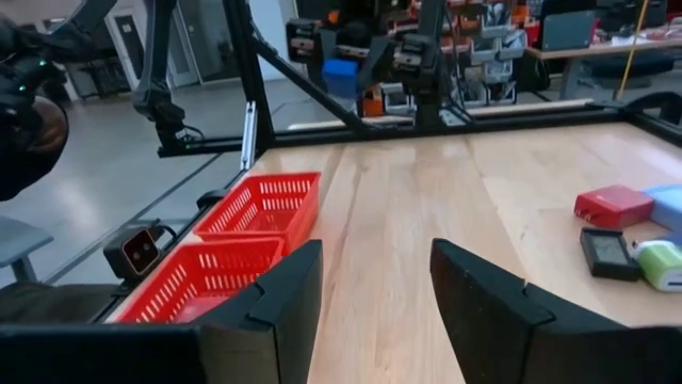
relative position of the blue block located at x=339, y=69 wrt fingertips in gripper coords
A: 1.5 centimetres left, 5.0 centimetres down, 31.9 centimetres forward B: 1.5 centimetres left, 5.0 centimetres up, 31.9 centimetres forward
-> B
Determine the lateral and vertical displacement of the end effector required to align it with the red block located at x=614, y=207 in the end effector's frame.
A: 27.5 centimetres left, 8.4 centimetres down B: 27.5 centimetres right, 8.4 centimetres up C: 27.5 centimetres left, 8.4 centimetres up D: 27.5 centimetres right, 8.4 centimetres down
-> D
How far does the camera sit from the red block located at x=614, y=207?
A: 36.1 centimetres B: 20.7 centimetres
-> A
